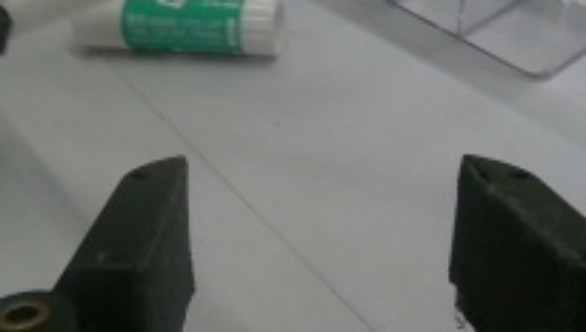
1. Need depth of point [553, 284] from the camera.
Roughly 3.0 inches from the viewpoint.
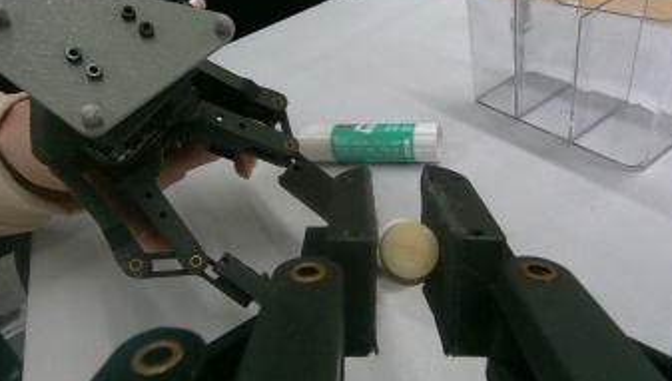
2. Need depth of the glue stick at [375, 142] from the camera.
Roughly 10.9 inches from the viewpoint.
